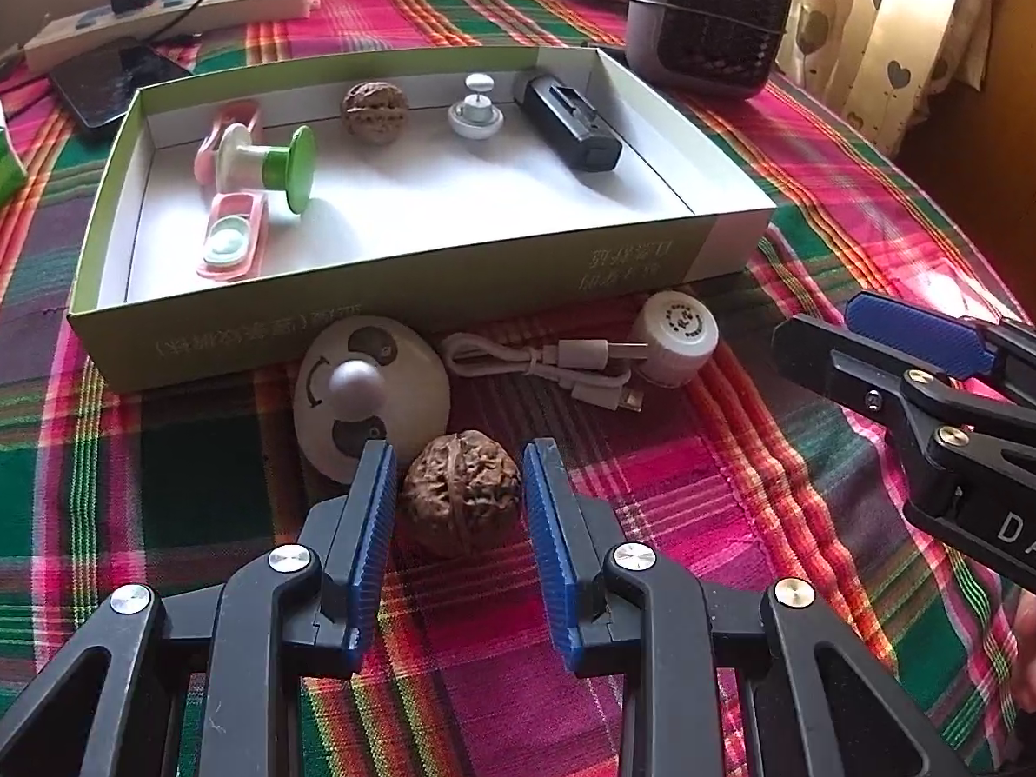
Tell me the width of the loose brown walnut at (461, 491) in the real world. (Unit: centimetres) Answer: 2.5
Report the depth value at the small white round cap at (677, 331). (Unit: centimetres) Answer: 15.5
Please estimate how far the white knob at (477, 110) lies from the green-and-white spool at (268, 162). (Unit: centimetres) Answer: 10.1
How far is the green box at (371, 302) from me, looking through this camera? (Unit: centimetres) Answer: 14.5
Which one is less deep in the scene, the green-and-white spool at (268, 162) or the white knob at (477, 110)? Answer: green-and-white spool
